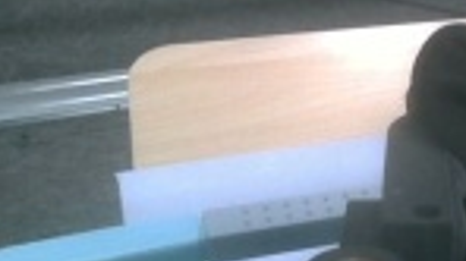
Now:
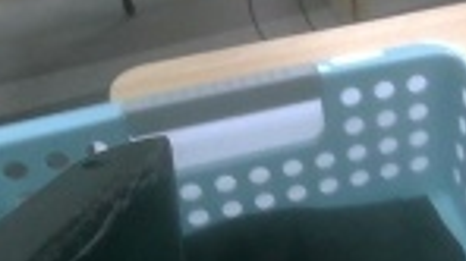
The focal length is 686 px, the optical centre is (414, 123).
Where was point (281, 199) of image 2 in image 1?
out of view
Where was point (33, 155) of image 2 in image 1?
out of view
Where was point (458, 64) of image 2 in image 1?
out of view
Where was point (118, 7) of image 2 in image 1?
out of view
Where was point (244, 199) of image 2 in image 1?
out of view
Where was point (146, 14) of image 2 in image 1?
out of view
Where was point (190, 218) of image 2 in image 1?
out of view
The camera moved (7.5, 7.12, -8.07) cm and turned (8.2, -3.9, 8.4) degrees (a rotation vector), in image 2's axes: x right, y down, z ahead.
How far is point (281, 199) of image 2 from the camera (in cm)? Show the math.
Match in image 1: out of view, so can't triangulate
Depth by eye ≈ 31.6 cm
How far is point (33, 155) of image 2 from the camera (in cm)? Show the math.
Match in image 1: out of view, so can't triangulate
Depth by eye ≈ 26.3 cm
